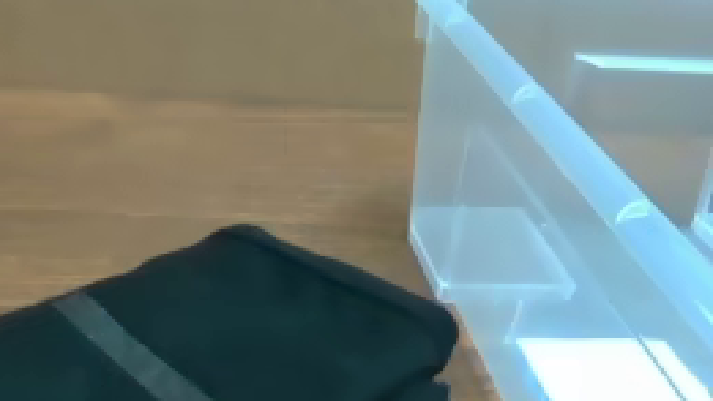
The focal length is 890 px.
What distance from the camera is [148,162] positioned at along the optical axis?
52.1 cm

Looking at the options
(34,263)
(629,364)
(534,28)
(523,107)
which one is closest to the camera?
(629,364)

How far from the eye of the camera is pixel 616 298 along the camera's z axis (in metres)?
0.275

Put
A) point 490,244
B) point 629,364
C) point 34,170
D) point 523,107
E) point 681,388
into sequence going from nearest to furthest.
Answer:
point 681,388, point 629,364, point 523,107, point 490,244, point 34,170

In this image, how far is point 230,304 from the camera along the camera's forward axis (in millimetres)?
351

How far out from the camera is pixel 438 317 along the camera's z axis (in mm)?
370

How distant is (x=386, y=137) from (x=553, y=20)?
0.532 ft

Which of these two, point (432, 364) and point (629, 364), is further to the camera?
point (432, 364)

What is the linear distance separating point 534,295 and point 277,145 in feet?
0.851

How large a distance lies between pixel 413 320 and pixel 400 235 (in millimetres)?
124

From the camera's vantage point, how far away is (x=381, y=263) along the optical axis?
18.10 inches

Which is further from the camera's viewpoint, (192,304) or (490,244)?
(490,244)

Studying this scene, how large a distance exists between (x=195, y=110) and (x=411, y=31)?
0.511 feet

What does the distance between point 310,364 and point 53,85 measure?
36.1 centimetres

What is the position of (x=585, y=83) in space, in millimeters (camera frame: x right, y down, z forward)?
(115, -60, 476)

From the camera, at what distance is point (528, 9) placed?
1.483ft

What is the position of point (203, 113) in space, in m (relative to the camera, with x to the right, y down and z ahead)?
(-0.104, -0.059, 0.590)

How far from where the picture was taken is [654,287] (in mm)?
250

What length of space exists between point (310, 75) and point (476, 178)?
265 millimetres

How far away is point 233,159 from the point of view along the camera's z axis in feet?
1.770

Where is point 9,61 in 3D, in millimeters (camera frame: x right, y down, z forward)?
(-237, -95, 582)

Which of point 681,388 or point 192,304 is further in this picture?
point 192,304

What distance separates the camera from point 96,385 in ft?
0.950
